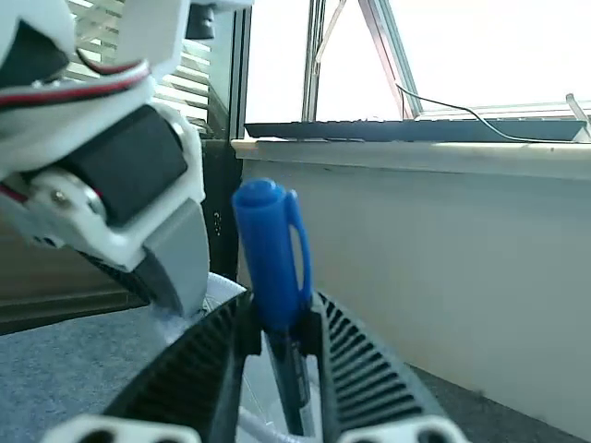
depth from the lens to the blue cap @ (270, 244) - 108mm
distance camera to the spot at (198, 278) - 153mm
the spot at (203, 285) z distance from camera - 159mm
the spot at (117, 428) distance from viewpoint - 70mm
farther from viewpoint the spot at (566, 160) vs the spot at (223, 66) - the spot at (223, 66)
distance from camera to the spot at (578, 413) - 403mm
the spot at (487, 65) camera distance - 882mm
